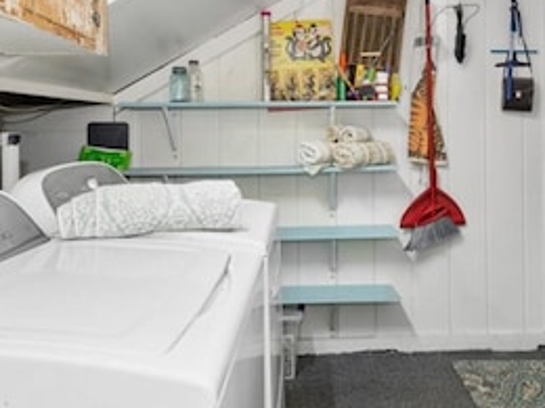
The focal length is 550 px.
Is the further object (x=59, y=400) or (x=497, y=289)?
(x=497, y=289)

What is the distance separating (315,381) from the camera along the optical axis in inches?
111

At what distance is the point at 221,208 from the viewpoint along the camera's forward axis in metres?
1.40

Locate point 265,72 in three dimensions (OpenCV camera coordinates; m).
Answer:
(-0.03, -0.72, 2.86)

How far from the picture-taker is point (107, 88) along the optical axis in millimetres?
2843

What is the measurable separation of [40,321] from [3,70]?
137 cm

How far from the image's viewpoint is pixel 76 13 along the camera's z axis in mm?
1476

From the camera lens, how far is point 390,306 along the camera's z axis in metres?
3.17

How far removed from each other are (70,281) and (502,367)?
2544 mm

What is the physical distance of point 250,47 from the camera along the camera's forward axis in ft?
9.64

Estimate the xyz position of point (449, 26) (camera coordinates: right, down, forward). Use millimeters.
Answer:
(1004, -1010, 2898)

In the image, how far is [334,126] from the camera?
113 inches

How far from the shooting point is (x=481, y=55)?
291 cm

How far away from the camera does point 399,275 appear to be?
3148 millimetres

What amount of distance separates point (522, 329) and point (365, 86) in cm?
164

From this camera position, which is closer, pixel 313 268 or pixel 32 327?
pixel 32 327

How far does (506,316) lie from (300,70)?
1.81 meters

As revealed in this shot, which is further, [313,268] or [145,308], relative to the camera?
[313,268]

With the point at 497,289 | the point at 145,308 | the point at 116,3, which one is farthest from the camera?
the point at 497,289

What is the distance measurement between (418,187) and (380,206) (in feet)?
0.78

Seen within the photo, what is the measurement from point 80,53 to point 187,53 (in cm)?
122

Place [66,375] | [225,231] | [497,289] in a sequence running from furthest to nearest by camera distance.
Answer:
[497,289] → [225,231] → [66,375]

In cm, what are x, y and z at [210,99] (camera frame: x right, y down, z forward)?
(-33, -59, 299)
